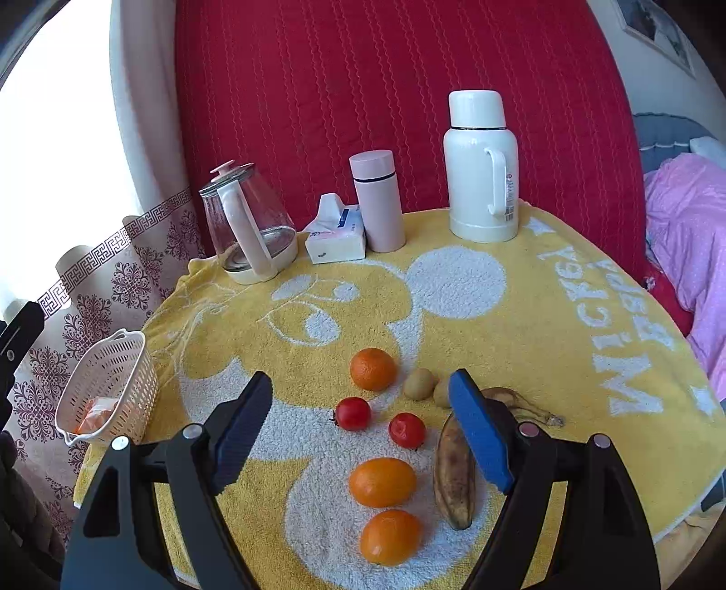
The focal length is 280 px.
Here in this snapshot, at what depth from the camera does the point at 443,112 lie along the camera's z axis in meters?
0.665

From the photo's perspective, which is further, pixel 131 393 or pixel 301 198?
pixel 301 198

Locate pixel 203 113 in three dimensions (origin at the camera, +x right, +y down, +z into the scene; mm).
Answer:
(-562, -662, 712)

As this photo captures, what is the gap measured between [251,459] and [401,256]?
0.334 metres

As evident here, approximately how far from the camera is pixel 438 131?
692 mm

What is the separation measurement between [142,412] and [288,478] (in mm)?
190

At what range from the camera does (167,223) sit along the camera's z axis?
2.263 feet

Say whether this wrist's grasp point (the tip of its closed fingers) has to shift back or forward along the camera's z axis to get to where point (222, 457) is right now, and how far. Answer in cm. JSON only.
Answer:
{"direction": "back", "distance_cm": 6.4}

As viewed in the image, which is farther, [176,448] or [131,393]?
[131,393]

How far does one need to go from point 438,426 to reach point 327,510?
0.360ft

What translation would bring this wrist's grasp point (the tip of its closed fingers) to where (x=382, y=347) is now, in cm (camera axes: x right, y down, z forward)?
(2.1, 1.3, 15.5)

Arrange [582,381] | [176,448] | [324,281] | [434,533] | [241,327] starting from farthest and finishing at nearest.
[324,281] → [241,327] → [582,381] → [434,533] → [176,448]

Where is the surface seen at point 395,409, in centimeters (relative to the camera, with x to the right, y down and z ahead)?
(3.0, 9.4, 22.5)

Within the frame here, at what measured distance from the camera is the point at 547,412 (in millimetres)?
175

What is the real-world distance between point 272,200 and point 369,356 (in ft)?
1.099

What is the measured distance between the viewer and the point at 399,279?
36.3 centimetres

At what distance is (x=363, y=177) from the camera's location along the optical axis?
0.368 meters

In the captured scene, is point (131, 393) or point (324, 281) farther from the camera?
point (324, 281)

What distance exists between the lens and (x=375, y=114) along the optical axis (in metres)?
0.691

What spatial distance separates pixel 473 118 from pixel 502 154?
7.5 cm

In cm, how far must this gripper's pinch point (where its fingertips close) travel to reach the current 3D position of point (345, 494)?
11.7

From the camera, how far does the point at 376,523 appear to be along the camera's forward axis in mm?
129

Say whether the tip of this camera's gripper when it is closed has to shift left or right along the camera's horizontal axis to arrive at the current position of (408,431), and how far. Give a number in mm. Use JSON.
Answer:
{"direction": "right", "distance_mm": 33}

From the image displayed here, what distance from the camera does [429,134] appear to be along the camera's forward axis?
699 mm

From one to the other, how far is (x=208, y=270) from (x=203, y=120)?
2.227ft

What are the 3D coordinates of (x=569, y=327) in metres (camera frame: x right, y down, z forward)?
(0.224, 0.031, 0.238)

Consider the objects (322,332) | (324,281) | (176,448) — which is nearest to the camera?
(176,448)
